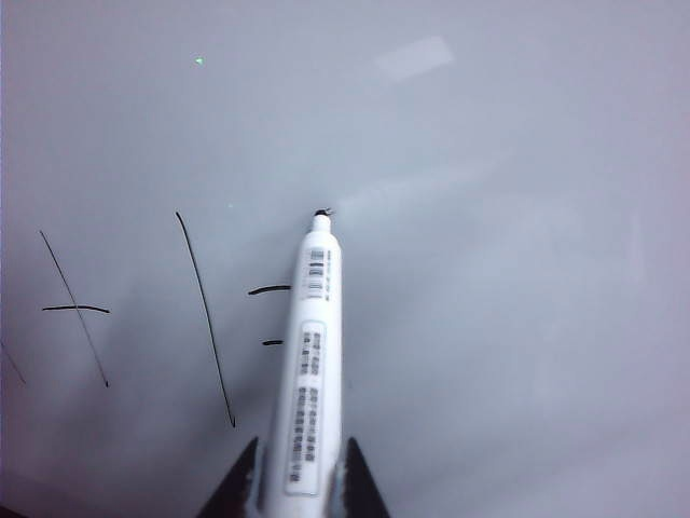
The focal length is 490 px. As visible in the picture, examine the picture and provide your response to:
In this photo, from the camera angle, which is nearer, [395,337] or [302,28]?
[302,28]

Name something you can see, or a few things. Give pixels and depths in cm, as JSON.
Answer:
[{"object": "whiteboard", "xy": [507, 216], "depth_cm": 15.2}, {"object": "marker pen", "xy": [307, 368], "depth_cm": 11.0}, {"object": "math problem", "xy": [207, 314], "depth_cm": 23.6}]

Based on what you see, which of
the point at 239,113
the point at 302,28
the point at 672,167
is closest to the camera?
the point at 672,167

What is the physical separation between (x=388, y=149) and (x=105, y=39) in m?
0.121

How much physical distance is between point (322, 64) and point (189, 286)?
0.126 meters

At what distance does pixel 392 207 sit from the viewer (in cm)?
16.8

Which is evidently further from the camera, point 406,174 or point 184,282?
point 184,282

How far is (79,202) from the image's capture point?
238 millimetres

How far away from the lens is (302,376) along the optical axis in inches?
4.25

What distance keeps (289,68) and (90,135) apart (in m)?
0.107

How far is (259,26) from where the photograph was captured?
0.159m

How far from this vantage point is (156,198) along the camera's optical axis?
21.5 cm

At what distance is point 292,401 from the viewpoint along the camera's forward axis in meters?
0.102

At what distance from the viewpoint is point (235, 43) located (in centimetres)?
16.6

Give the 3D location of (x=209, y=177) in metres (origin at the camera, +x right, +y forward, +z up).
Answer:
(-0.057, 0.197, 0.032)

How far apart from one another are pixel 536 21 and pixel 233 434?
24.2cm

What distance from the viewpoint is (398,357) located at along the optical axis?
0.196m

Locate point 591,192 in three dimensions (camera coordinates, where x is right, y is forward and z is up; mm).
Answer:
(68, 139, 18)
